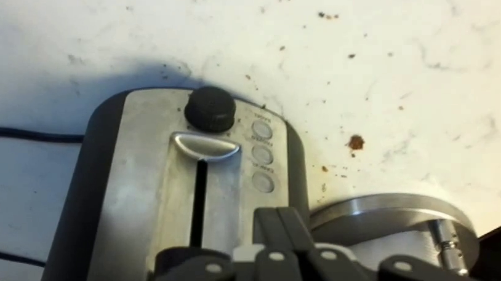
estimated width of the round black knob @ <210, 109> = 26 mm.
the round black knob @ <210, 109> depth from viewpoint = 238 mm.
